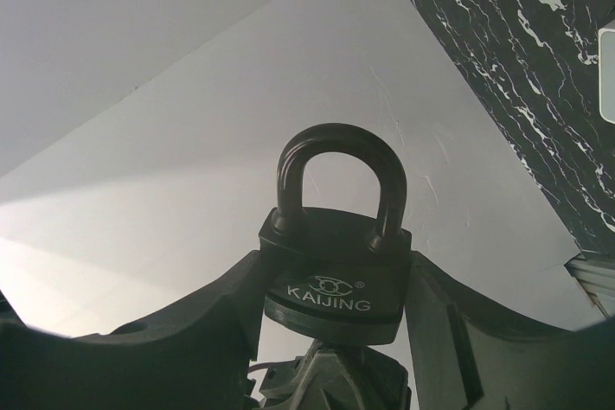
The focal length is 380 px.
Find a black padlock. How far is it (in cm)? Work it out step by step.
Location: (337, 253)
Endpoints: (259, 234), (410, 234)
Size in pixels = 410 - 259 = 151 px
True size ~ 5.6 cm
Depth = focal length * true size / size in pixels = 380 * 5.6 / 151 = 14.1 cm
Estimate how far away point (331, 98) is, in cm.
71.8
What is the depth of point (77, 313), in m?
0.70
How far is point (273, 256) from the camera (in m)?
0.14
